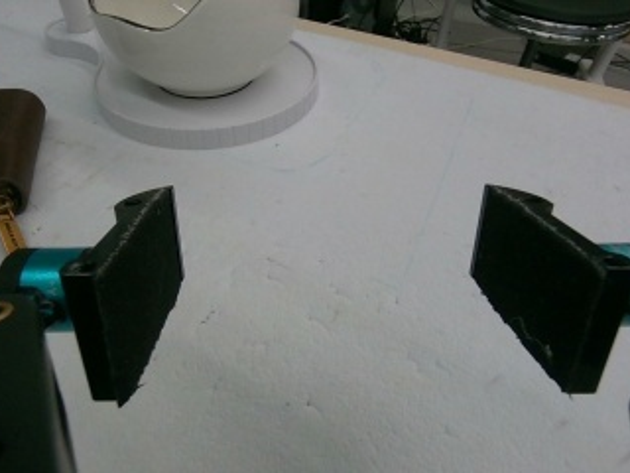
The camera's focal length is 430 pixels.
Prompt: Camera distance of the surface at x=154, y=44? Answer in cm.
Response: approximately 24.0 centimetres

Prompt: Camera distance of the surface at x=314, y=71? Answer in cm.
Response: approximately 32.7 centimetres

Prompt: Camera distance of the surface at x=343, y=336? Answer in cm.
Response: approximately 18.7 centimetres

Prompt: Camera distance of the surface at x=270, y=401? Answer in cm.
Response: approximately 16.6 centimetres

